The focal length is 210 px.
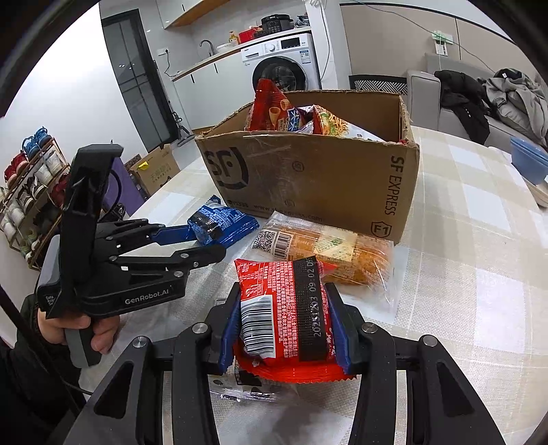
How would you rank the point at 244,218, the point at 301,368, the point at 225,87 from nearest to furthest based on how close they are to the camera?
the point at 301,368, the point at 244,218, the point at 225,87

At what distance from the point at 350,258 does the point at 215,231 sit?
0.125 metres

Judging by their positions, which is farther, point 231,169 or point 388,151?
point 231,169

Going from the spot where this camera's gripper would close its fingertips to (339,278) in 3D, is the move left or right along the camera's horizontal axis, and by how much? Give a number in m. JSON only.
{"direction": "right", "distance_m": 0.041}

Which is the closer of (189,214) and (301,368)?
(301,368)

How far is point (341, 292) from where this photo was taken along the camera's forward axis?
0.538 ft

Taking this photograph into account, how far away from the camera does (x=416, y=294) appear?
14.7 centimetres

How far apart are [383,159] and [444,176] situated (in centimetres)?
21.8

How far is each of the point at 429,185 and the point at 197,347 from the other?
0.310 metres

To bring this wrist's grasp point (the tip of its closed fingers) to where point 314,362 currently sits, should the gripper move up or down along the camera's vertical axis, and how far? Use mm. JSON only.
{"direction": "down", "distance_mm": 24}

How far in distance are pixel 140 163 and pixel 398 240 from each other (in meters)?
1.712

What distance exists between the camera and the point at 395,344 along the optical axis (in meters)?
0.063

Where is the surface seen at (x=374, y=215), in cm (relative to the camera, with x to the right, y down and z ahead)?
(7.5, -1.8, 16.2)

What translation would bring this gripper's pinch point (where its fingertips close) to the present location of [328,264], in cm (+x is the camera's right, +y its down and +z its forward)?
(3.2, -1.7, 2.2)

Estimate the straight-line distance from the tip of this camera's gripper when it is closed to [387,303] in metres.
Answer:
0.087

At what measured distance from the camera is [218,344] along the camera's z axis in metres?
0.070

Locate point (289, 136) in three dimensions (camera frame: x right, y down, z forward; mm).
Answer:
(4, -73, 140)

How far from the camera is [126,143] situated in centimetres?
129.6

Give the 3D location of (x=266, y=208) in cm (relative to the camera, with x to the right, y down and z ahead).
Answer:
(-1.8, -3.0, 21.6)

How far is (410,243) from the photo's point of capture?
0.182 m

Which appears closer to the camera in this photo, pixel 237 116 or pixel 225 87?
pixel 237 116

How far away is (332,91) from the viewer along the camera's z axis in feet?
0.731

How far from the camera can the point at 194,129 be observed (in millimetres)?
2423

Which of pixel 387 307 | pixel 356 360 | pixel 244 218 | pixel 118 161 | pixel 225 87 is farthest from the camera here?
pixel 225 87

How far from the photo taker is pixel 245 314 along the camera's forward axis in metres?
0.098

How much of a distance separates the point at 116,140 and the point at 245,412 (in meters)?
1.995

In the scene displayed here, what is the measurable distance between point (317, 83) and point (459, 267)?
5.848ft
